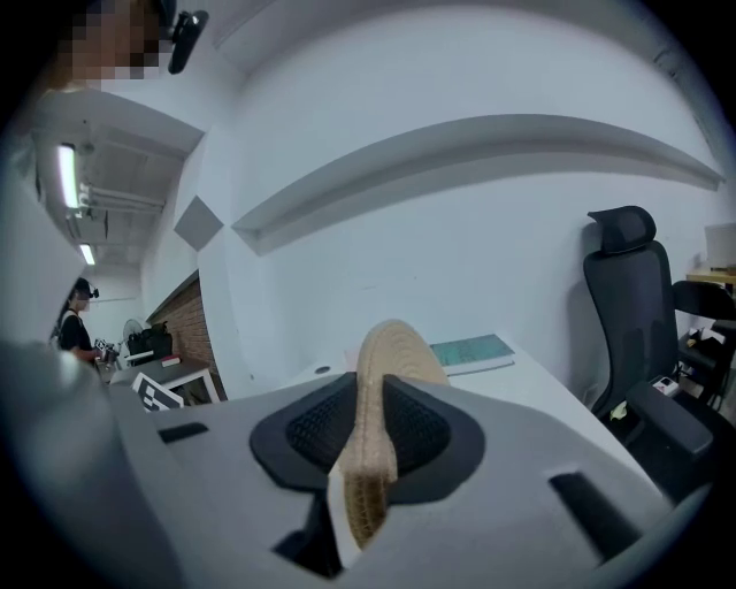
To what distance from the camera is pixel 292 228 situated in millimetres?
762

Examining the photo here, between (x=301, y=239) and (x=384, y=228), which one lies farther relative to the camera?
(x=301, y=239)

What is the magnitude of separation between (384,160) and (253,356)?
1.01m

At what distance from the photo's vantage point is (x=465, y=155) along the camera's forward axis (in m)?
0.50

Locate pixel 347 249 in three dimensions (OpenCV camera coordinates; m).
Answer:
(-0.087, -0.164, 0.678)

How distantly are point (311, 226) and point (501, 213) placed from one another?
29.88 inches

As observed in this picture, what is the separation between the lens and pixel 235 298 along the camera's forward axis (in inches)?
27.09

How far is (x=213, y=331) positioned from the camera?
77.9 centimetres

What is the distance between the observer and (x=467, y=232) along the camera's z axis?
534mm

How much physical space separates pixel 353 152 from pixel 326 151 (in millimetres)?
111

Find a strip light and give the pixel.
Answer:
[68, 174]

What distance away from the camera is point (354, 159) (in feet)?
1.70

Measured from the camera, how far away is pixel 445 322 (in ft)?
1.90

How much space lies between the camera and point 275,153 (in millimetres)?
588

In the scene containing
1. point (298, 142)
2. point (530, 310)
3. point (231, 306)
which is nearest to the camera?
point (530, 310)

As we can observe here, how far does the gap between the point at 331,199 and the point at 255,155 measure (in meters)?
0.48

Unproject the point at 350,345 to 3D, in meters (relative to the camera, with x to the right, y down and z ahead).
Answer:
(-0.082, 0.233, 0.704)
